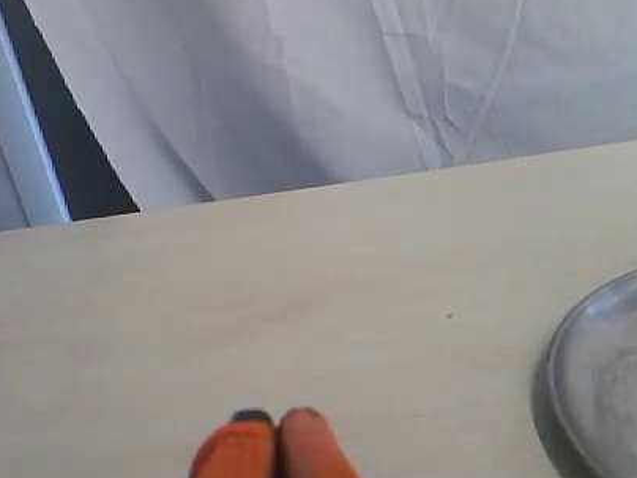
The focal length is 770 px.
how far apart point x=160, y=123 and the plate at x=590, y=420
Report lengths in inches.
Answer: distance from point x=160, y=123 to the plate at x=590, y=420 is roughly 22.4 inches
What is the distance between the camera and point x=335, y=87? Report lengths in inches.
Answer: Point x=335, y=87 is at a depth of 31.7 inches.
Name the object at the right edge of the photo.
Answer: A round metal plate or dish
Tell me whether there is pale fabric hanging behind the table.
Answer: Yes, pale fabric hangs behind the table.
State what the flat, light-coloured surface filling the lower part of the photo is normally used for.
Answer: Putting things on
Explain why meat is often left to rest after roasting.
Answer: Resting lets the juices settle back through the meat, so it stays moist when cut.
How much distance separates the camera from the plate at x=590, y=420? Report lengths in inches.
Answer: The camera depth at the plate at x=590, y=420 is 14.8 inches.
